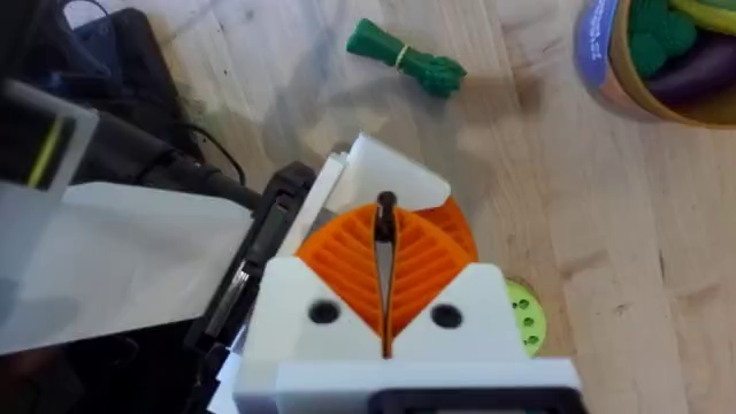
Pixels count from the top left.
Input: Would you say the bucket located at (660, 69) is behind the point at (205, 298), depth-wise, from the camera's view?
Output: yes
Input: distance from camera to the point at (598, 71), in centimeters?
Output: It's roughly 30.5 cm from the lens.
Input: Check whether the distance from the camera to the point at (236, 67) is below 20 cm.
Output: no
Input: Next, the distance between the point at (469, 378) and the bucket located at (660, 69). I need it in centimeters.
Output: Around 31.4 cm, point to point.
